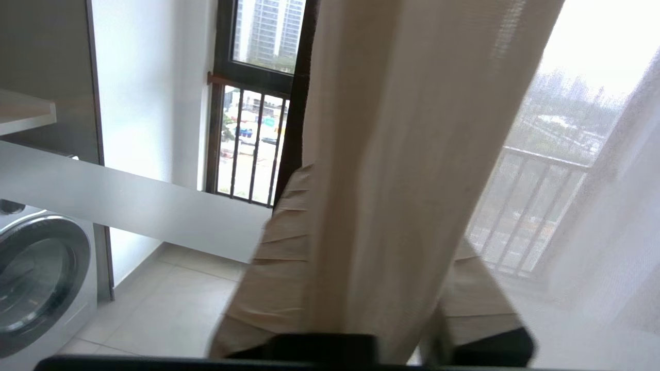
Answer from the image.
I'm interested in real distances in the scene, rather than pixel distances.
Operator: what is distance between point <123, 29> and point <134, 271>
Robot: 1.19m
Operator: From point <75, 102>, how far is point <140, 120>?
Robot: 0.29m
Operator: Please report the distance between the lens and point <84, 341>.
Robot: 1.45m
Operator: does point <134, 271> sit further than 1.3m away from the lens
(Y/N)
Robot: Y
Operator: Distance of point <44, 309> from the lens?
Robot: 1.22m
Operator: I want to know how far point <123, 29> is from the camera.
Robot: 1.31m
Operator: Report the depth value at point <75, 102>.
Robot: 1.26m
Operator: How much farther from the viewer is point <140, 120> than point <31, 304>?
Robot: 0.35m
